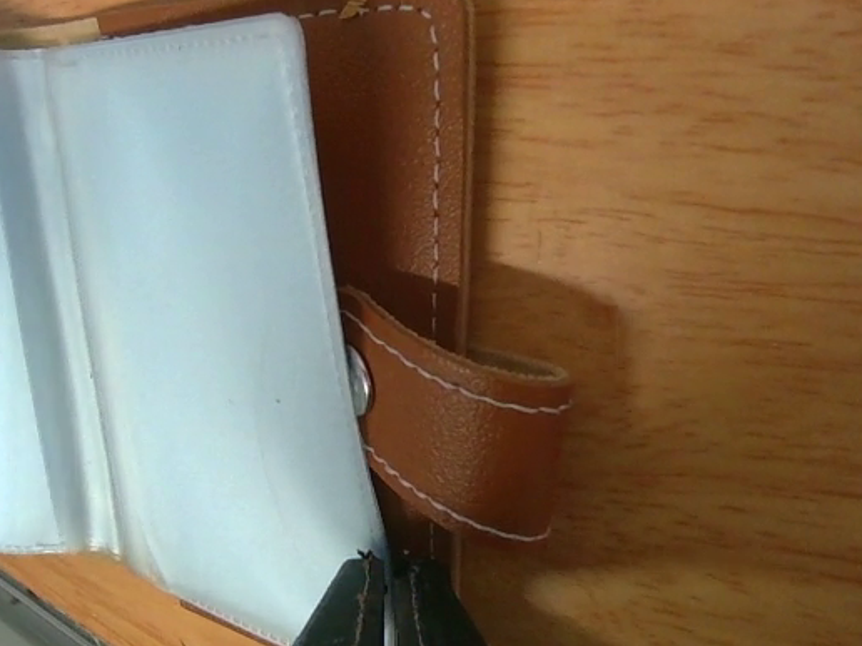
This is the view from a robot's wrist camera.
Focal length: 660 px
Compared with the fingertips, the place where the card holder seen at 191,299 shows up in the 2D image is higher.
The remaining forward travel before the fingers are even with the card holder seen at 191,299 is 2 cm.
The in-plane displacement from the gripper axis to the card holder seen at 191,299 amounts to 3 cm to the left and 4 cm up.
